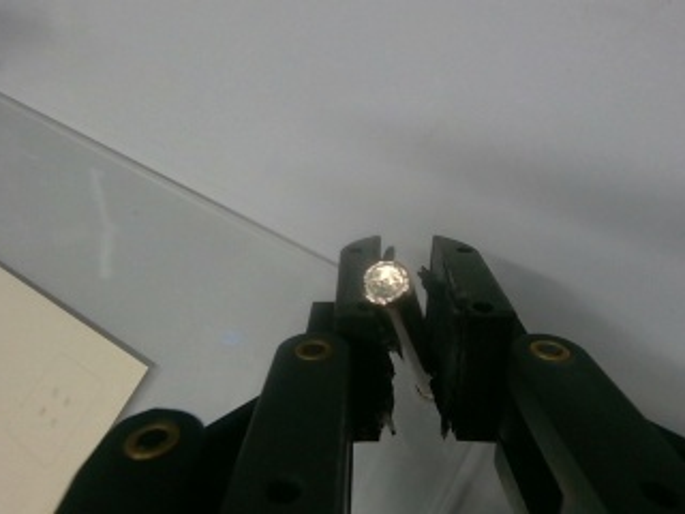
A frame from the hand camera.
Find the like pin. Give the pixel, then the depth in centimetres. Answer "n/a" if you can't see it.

(386, 281), 8.8 cm

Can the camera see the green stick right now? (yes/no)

No.

